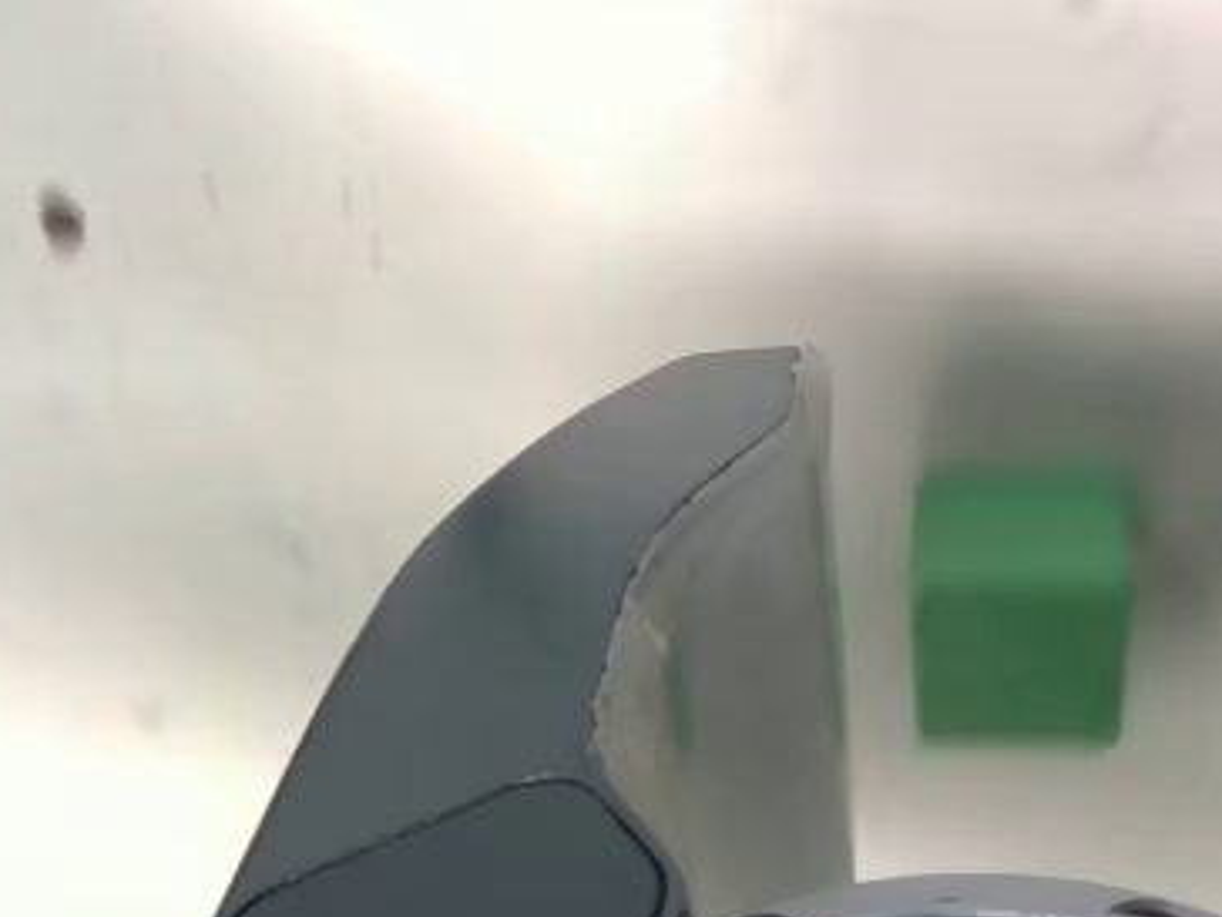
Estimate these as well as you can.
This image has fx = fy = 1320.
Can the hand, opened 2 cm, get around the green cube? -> No.
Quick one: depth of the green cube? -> 24.2 cm.
